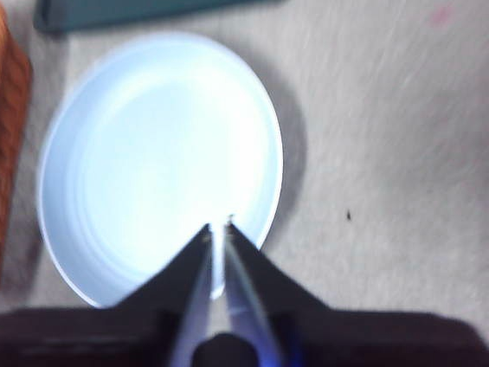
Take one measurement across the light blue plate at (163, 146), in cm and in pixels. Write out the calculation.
True size ≈ 18.3 cm
Opposite edges: (37, 206), (274, 112)
Size in pixels = √((274 - 37)² + (206 - 112)²) = 255 px
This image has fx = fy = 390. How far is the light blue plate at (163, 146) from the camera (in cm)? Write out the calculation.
Distance = focal length × true size / size in pixels = 390 × 18.3 / 255 = 28.0 cm
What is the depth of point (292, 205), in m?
0.249
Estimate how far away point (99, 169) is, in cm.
31.1
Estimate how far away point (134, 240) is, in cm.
28.6
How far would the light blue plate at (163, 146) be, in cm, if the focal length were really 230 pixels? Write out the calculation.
Distance = focal length × true size / size in pixels = 230 × 18.3 / 255 = 16.5 cm
